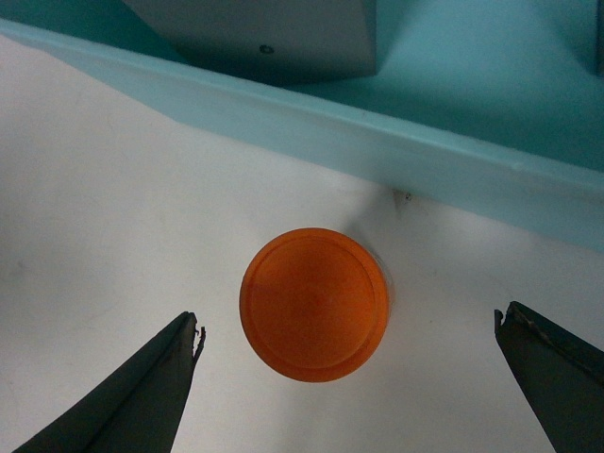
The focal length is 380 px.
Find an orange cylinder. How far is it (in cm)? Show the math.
Location: (313, 304)
Edge pixels: (250, 262), (376, 347)
Size in the image = √((376 − 250)² + (347 − 262)²) = 152 px
True size ≈ 4.6 cm
Depth = focal length × true size ÷ size in the image = 380 × 4.6 ÷ 152 = 11.5 cm
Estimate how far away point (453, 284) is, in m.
0.18
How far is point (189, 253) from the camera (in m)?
0.21
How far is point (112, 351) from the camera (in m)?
0.22
